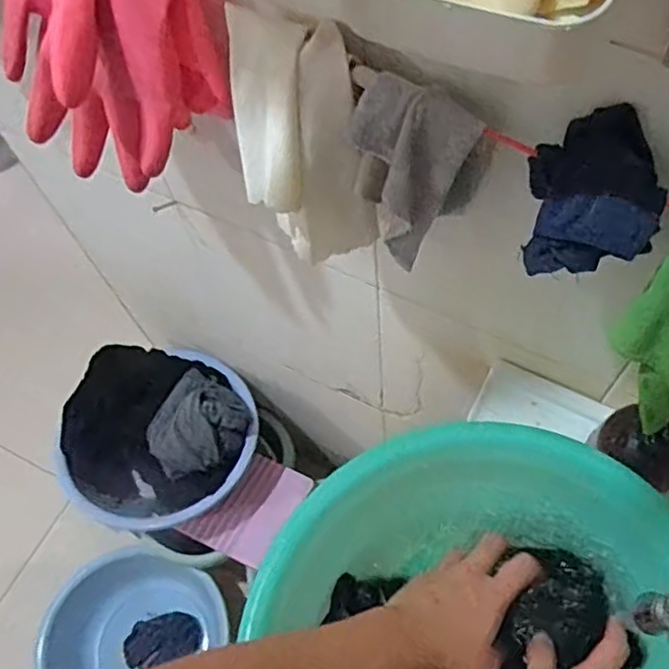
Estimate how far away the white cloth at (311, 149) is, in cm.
44.1
